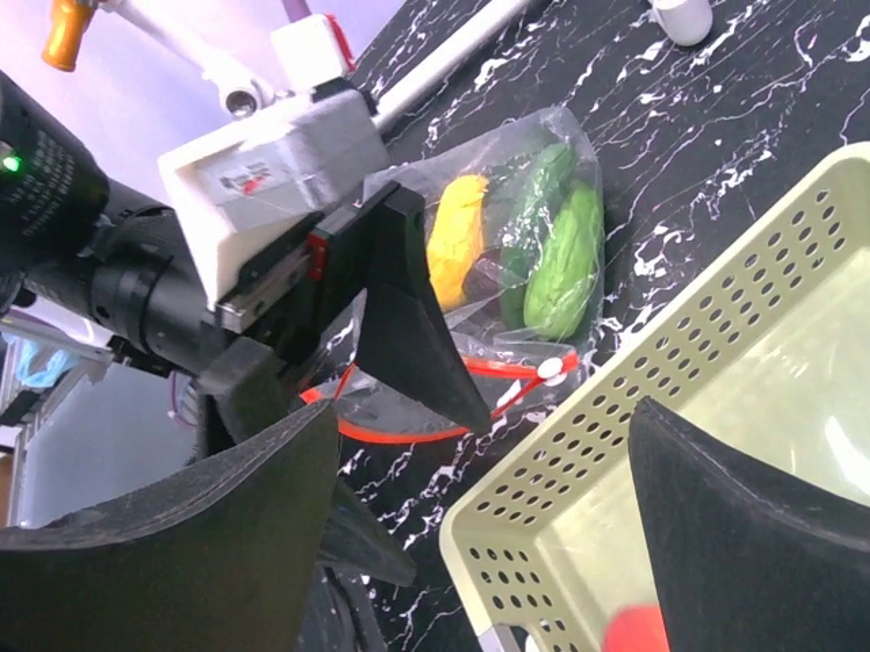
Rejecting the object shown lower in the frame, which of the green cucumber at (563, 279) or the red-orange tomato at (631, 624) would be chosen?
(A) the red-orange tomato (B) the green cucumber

(B)

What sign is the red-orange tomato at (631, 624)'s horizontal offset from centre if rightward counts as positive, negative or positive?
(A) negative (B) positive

(B)

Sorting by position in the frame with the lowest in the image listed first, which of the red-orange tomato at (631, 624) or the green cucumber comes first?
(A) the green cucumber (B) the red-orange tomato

(B)

